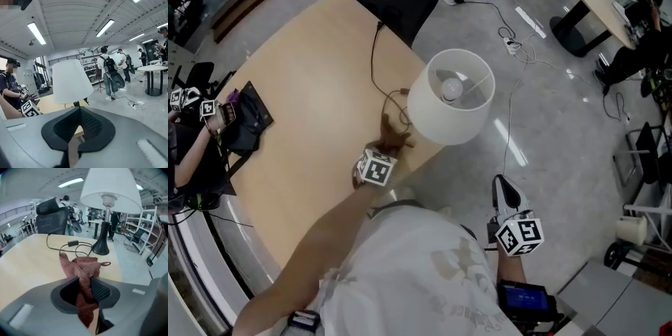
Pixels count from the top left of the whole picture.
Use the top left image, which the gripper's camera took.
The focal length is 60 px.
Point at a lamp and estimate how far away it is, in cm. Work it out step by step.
Location: (67, 82)
Opposite edges: (65, 59), (75, 101)
Apparent span = √((75 − 65)² + (101 − 59)²) = 43 px
True span ≈ 17.3 cm
Depth = focal length × true span / apparent span = 60 × 17.3 / 43 = 24.1 cm
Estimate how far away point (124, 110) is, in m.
1.095
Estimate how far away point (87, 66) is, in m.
3.566
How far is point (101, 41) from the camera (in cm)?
398.4
